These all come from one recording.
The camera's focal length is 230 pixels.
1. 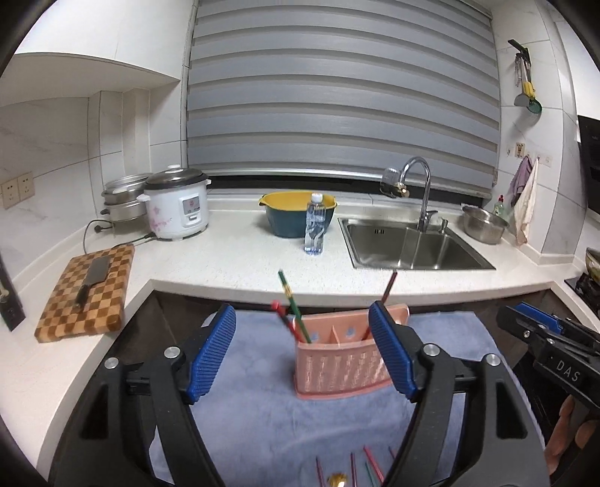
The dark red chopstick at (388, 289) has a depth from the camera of 34 cm.
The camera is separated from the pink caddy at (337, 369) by 30 cm.
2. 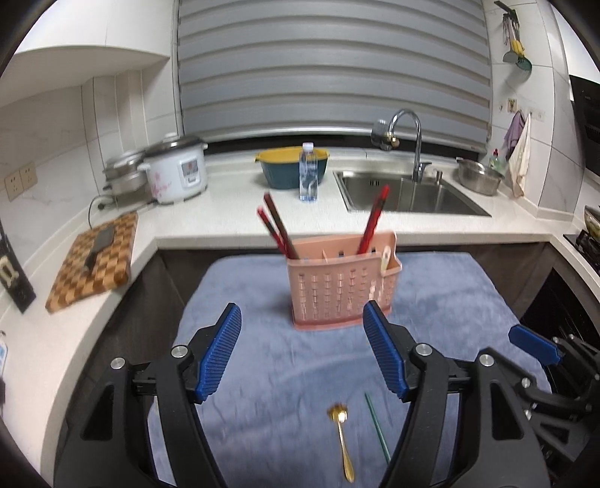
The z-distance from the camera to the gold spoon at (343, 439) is 22 cm.
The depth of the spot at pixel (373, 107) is 91 cm.
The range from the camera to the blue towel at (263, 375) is 31 cm.
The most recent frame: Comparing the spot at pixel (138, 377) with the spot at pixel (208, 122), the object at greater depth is the spot at pixel (208, 122).
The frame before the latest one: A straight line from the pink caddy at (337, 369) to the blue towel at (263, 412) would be 15 cm long.
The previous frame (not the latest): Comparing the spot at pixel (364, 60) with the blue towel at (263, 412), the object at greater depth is the spot at pixel (364, 60).
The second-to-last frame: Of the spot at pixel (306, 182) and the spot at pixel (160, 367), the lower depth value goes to the spot at pixel (160, 367).
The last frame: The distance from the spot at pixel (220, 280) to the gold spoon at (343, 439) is 41 cm.
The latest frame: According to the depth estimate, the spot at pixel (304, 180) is 68 cm from the camera.
